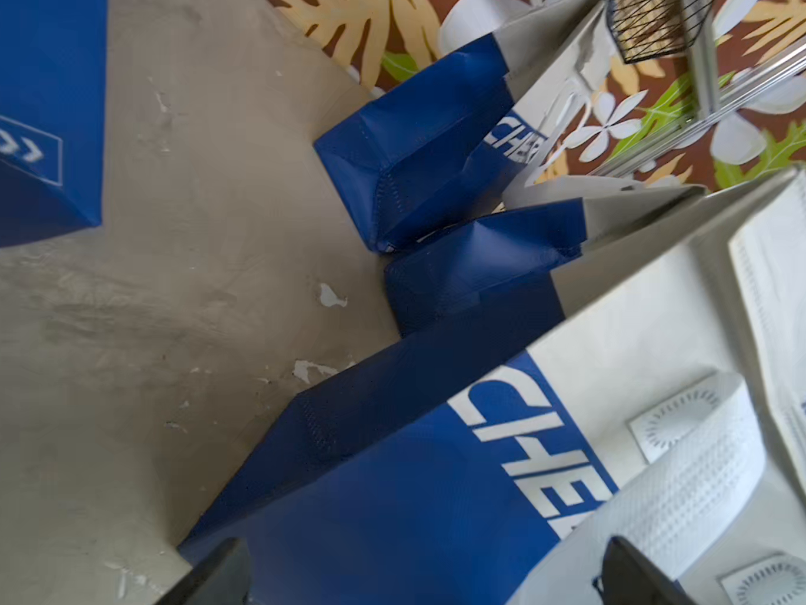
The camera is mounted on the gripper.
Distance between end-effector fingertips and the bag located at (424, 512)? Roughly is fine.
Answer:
approximately 0.04 metres
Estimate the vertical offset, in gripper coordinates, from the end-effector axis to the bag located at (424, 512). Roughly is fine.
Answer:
down by 0.02 metres
